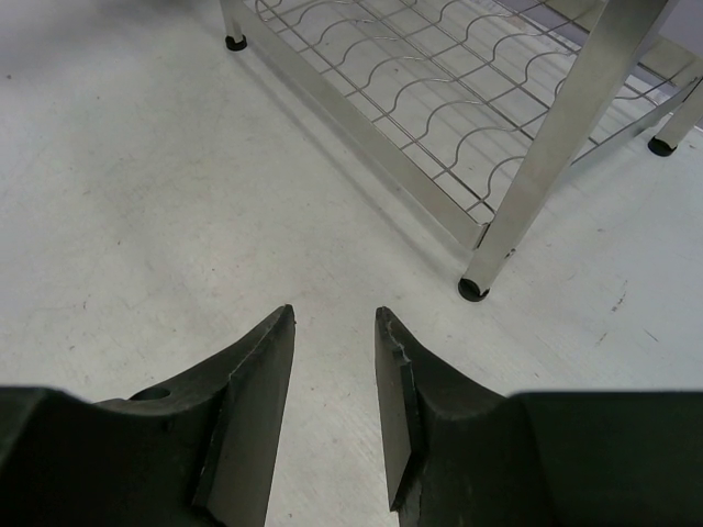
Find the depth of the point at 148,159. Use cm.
39.6 cm
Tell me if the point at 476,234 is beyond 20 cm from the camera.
yes
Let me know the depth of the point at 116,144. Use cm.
40.5 cm
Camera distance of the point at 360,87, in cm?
44.7 cm
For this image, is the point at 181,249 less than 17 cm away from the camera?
no
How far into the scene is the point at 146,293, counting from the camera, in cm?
32.9 cm
